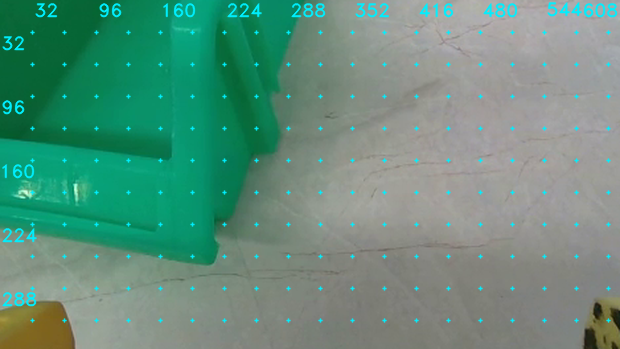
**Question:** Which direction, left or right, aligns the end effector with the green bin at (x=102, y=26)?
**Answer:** Left.

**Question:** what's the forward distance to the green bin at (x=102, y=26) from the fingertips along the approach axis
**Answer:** 182 millimeters.

